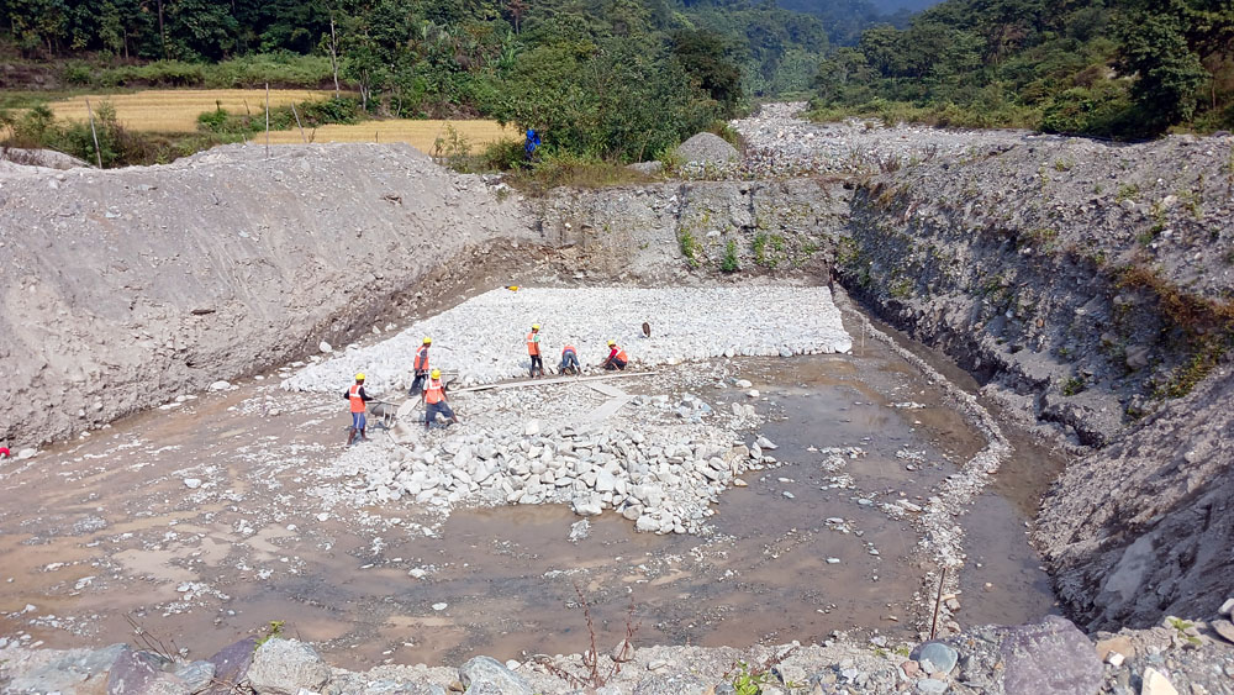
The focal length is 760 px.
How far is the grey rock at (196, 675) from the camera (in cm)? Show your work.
Edge pixels: (184, 686), (213, 663)
Real size: about 30.9 cm
Size in the image = sqrt((213 - 184)^2 + (686 - 663)^2) = 37 px
Depth = focal length * real size / size in the image = 760 * 30.9 / 37 = 634.7 cm
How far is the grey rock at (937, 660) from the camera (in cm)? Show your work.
Edge pixels: (910, 658), (959, 658)
Real size: about 39.5 cm
Size in the image = 959 - 910 = 49 px
Depth = focal length * real size / size in the image = 760 * 39.5 / 49 = 612.7 cm
